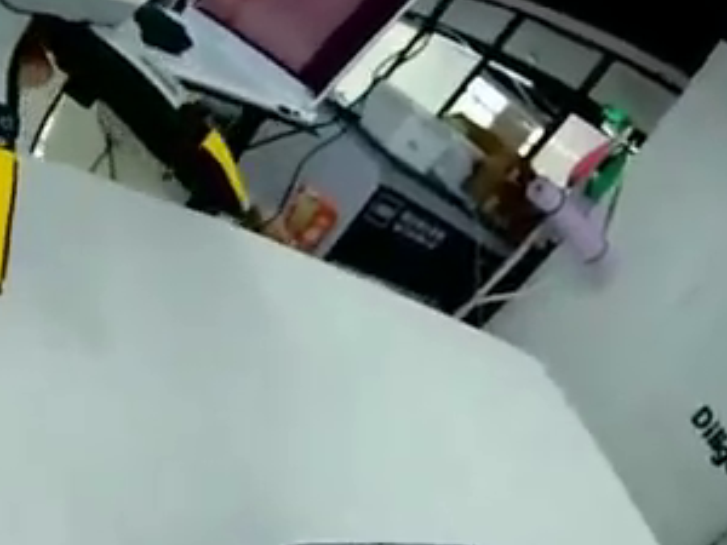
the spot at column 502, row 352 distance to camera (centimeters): 87
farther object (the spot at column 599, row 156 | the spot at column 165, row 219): spot at column 599, row 156
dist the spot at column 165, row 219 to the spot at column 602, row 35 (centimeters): 411
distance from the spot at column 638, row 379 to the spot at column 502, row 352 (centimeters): 179
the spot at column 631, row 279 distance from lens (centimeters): 233
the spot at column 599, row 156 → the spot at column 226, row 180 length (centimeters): 233
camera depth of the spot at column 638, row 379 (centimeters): 223
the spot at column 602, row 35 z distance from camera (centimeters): 344
